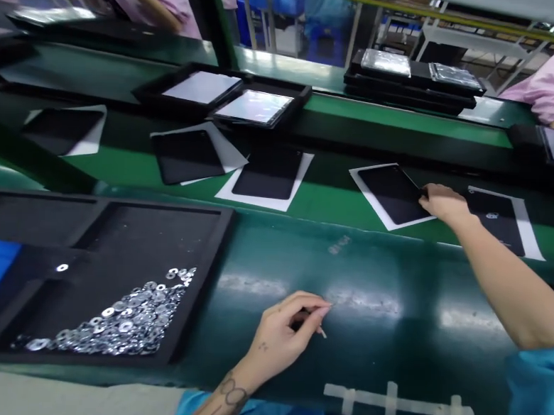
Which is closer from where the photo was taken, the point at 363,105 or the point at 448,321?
the point at 448,321

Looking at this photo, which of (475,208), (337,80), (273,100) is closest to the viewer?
(475,208)

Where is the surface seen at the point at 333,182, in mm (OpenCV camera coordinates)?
(134, -79, 517)

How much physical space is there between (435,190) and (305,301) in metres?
0.381

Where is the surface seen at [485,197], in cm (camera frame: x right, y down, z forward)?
(53.1, -3.2, 45.9)

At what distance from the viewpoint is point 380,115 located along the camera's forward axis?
2.261 ft

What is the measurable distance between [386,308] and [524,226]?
442 millimetres

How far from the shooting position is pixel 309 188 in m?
0.516

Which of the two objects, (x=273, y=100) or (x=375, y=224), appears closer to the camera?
(x=375, y=224)

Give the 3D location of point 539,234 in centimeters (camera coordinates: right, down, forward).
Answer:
(62.1, 9.0, 39.3)

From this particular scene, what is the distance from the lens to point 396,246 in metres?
0.417

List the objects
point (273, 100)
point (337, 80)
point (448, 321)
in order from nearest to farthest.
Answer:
point (448, 321)
point (273, 100)
point (337, 80)

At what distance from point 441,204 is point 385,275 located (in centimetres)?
22.2

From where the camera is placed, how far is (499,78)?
1769 millimetres

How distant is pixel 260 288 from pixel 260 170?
13.15 inches

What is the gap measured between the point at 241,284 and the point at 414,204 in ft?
1.365

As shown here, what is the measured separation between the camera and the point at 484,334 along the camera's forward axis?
1.021 feet

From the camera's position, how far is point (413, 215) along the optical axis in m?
0.442

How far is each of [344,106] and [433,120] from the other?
1.066 ft

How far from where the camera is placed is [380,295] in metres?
0.368

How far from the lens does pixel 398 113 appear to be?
68.9 cm

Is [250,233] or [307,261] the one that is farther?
[250,233]

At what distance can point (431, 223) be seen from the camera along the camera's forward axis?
17.16 inches
